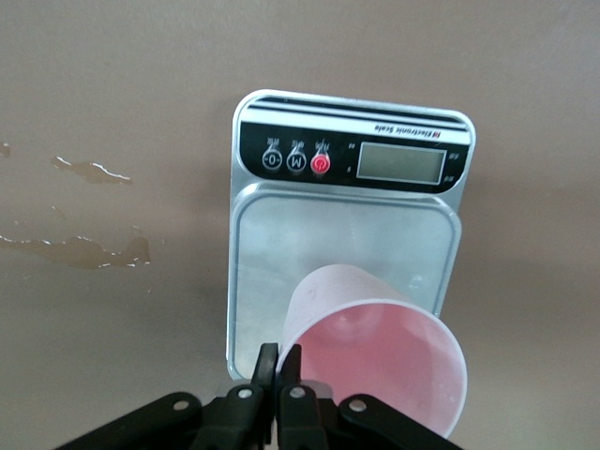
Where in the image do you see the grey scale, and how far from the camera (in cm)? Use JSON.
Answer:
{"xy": [342, 239], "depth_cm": 22.4}

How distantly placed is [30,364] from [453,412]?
0.990 ft

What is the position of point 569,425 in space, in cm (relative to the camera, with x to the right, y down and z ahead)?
(25.8, 19.0, 35.0)

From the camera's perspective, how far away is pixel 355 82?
224 mm

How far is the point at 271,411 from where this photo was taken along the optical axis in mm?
129

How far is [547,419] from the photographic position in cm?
34.5

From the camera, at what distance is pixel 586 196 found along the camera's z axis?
263 mm

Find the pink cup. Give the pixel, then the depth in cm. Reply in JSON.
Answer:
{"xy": [374, 360], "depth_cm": 21.4}

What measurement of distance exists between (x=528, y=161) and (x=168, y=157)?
0.24 metres

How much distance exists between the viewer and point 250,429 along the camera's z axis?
9.7 cm

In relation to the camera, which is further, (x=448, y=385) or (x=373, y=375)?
(x=373, y=375)

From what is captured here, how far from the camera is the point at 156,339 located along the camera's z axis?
0.915ft

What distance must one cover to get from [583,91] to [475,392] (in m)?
0.26

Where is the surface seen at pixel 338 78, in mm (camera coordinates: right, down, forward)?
(22, -93, 222)

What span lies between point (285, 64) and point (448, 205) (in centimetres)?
13.5

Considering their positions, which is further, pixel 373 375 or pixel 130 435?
pixel 373 375

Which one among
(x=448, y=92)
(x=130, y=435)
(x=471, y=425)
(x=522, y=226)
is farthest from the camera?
(x=471, y=425)

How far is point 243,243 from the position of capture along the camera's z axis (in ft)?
0.73

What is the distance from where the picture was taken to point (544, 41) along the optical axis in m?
0.22
